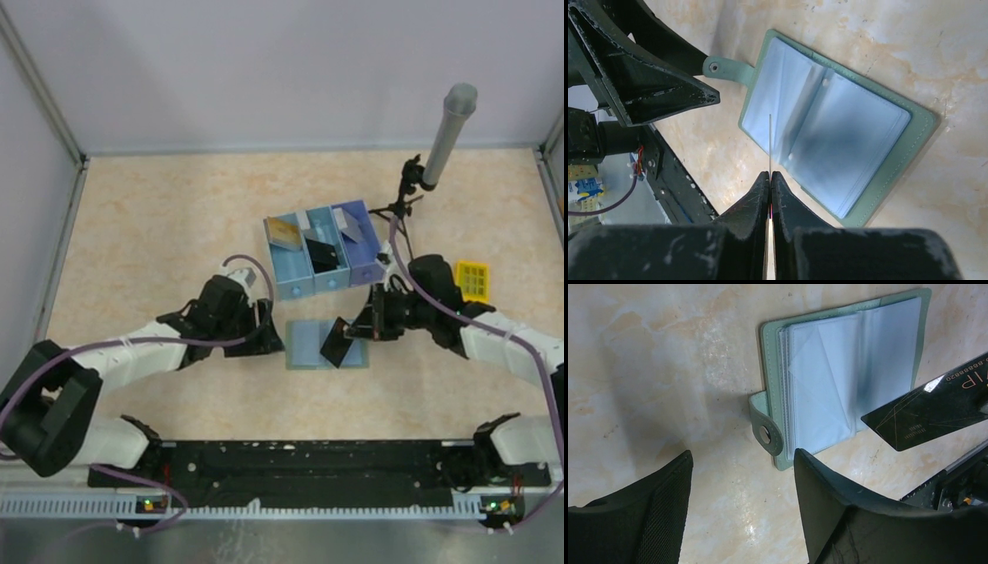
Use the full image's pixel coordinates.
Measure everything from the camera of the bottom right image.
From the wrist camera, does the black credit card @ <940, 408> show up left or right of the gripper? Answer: Right
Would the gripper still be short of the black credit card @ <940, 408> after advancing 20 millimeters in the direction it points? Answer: Yes
